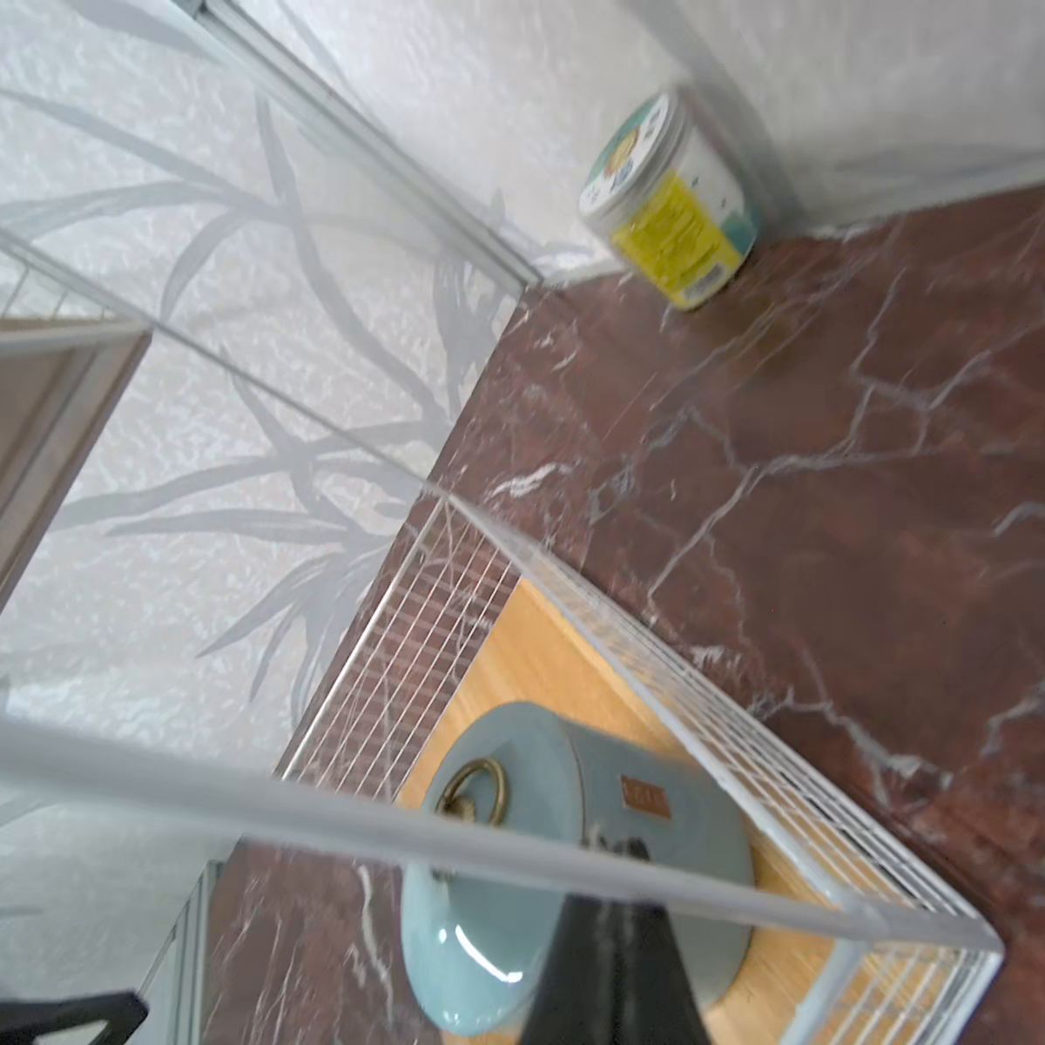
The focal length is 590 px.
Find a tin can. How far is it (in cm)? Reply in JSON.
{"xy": [665, 201], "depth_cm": 33.5}
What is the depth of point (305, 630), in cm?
67.3
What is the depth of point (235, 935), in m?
0.54
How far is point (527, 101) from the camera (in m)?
0.42
